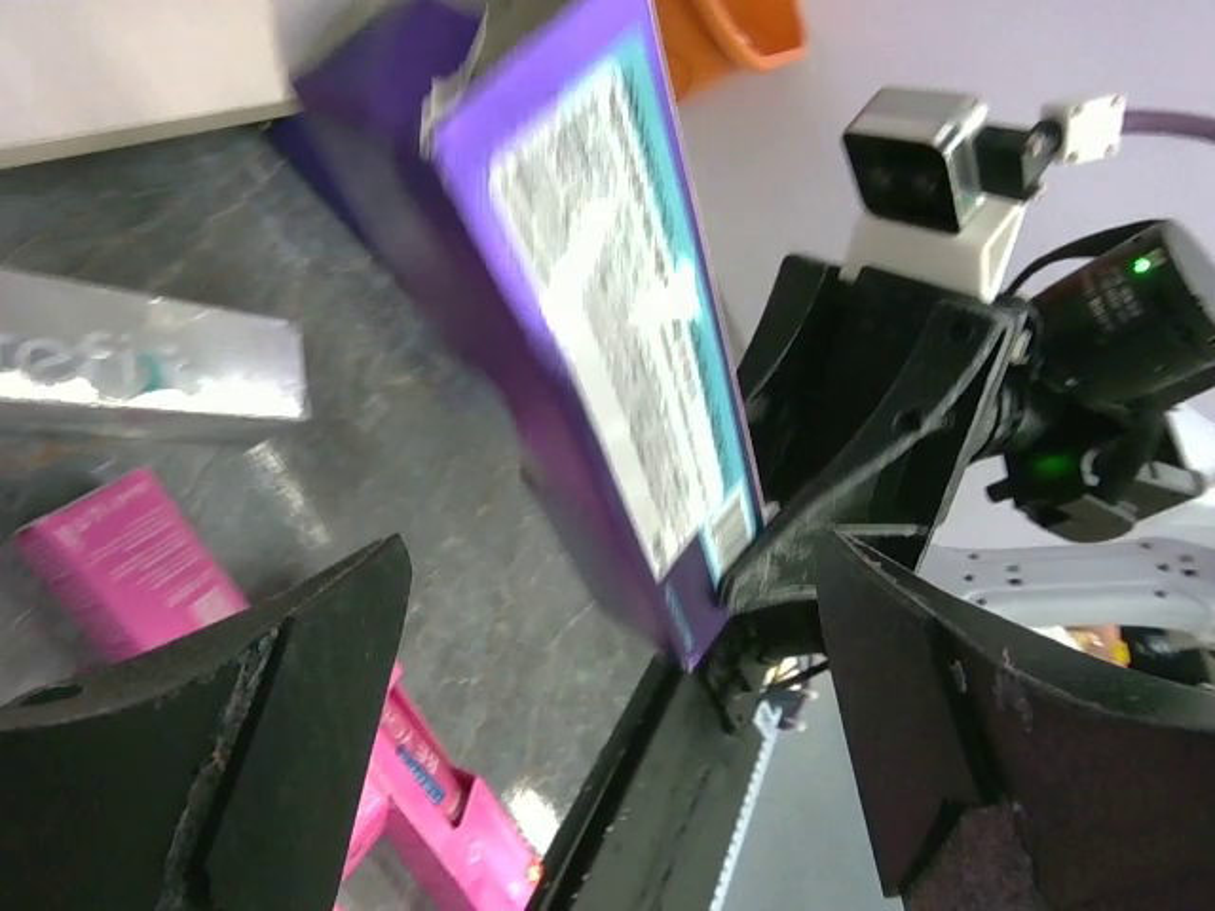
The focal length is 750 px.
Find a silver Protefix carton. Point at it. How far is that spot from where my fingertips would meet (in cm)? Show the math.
Where the fingertips would meet: at (610, 551), depth ≈ 14.9 cm
Silver Protefix carton: at (99, 361), depth ≈ 24.8 cm
Forward = object depth - fingertip depth = 24.8 - 14.9 = 9.9 cm
Right of the fingertips ≈ -17.3 cm
Down from the fingertips ≈ -5.1 cm
Distance = √(forward² + right² + down²) = √(9.9² + (-17.3)² + (-5.1)²) = 20.6 cm
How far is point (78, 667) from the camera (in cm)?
25.4
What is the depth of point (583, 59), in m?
0.112
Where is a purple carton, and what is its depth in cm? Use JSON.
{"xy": [496, 152], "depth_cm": 10.8}
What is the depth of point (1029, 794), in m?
0.070
